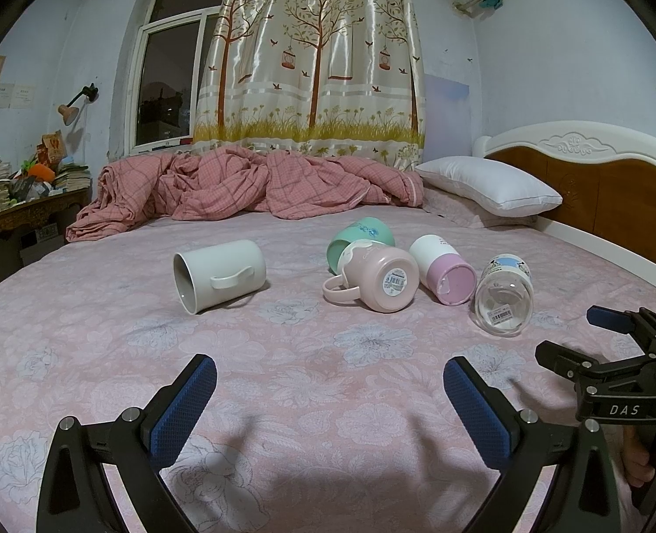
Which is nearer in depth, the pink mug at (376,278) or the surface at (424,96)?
the pink mug at (376,278)

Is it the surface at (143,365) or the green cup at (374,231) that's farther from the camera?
the green cup at (374,231)

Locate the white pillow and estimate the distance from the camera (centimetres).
(487,186), 80.8 cm

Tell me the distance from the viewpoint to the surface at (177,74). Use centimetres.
114.2 cm

